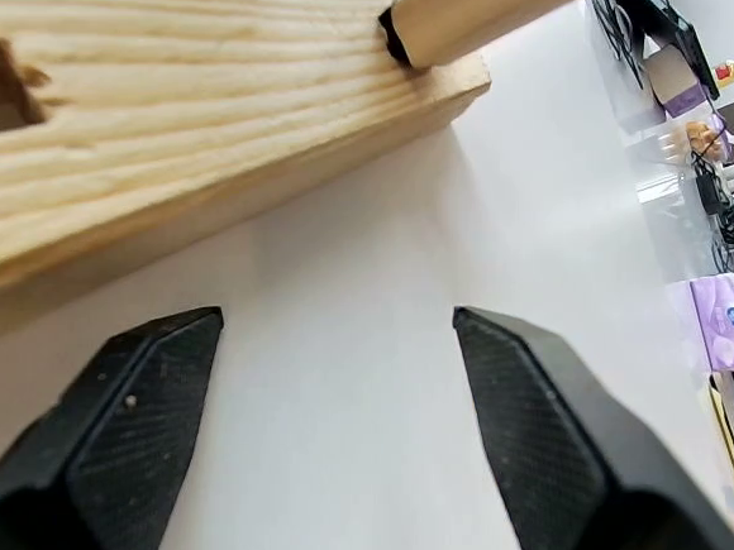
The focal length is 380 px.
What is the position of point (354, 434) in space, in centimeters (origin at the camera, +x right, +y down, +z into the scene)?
(-0.4, 4.6, 10.9)

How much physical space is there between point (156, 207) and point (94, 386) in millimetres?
31

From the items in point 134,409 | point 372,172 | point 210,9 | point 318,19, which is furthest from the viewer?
point 372,172

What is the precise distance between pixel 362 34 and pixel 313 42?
0.87 inches

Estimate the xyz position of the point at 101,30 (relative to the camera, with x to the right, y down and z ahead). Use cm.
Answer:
(-4.7, -4.3, 6.8)

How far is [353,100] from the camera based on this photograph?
0.11m

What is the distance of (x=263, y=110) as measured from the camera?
8.5 cm

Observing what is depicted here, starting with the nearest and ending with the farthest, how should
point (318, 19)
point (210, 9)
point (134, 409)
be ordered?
1. point (134, 409)
2. point (210, 9)
3. point (318, 19)

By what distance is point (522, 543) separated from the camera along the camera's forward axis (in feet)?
0.22

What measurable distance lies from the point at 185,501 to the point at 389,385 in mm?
65

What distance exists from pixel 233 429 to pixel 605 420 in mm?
76

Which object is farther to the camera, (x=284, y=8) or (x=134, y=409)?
(x=284, y=8)

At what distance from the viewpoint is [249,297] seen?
3.98 inches

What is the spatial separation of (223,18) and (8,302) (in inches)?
2.78

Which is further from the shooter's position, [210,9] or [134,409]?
[210,9]

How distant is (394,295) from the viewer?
136mm

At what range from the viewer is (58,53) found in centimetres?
6.2

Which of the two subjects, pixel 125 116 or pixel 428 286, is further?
pixel 428 286

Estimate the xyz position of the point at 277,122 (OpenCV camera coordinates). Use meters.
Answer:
(-0.020, -0.034, 0.087)

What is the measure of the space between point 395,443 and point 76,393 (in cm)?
8.8

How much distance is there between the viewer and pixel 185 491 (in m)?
0.08

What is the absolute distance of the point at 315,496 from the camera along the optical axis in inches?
3.79

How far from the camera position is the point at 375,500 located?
0.11 m
